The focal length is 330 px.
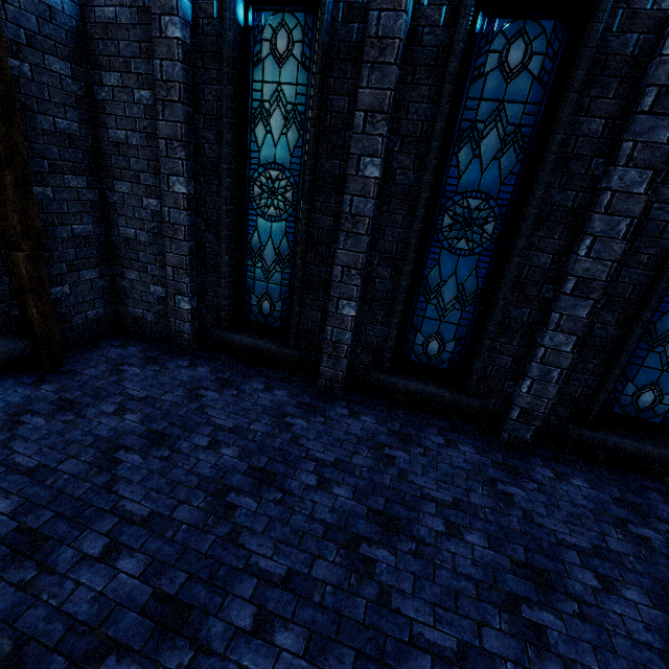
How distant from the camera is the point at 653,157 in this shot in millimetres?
3527

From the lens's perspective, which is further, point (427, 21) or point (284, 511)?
point (427, 21)

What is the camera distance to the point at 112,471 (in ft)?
12.2

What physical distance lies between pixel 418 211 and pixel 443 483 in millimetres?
3563

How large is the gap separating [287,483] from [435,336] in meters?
3.13

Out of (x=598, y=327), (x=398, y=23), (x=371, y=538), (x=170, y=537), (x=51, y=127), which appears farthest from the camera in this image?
(x=51, y=127)

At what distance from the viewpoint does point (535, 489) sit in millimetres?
4367

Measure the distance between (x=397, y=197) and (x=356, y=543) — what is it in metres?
4.24

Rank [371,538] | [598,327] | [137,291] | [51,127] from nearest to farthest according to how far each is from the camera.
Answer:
[371,538], [598,327], [51,127], [137,291]

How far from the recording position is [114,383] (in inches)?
205

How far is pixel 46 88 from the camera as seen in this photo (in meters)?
4.66

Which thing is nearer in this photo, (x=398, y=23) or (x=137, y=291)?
(x=398, y=23)

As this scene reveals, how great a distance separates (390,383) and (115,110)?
6.06 meters

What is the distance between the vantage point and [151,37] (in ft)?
15.3

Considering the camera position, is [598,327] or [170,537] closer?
[170,537]

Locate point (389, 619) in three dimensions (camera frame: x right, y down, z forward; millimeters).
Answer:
(458, 2378, 2793)

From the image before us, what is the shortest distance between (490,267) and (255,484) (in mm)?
4251

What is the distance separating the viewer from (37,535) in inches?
119

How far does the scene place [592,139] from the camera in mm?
3828

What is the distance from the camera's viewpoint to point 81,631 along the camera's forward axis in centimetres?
245

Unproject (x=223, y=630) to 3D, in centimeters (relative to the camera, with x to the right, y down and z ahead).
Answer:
(-86, 228, 257)

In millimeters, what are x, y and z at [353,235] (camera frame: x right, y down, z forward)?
(272, -1391, 4711)

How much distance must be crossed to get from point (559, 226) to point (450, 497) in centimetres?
363
